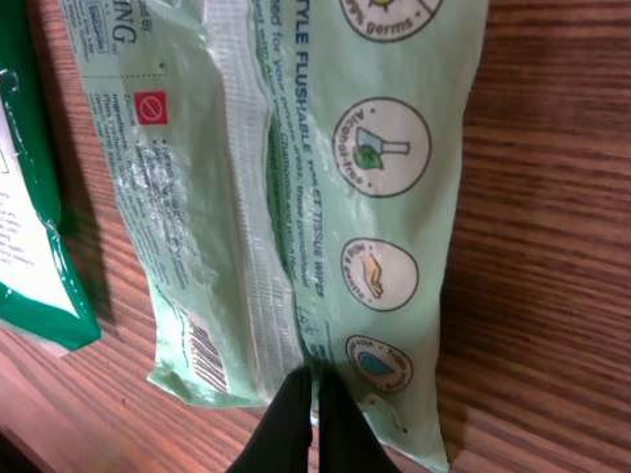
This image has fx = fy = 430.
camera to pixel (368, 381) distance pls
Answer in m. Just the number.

0.089

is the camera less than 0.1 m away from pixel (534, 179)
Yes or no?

Yes.

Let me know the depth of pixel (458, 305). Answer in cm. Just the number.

8.5

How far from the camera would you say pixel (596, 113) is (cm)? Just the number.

6.3

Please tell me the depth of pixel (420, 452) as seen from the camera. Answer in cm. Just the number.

9.4

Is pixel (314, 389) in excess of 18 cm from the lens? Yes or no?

No.

